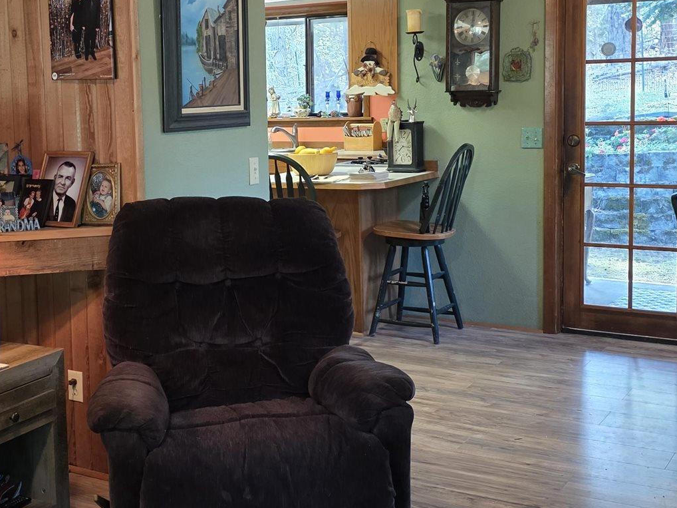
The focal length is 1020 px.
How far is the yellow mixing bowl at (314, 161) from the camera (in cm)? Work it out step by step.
Edge pixels: (291, 158), (336, 160)
Actual span ~ 27.9 cm
Apparent span = sqrt((336 - 291)**2 + (160 - 158)**2) = 45 px
Distance from the camera = focal length * actual span / apparent span = 1020 * 27.9 / 45 = 632.4 cm
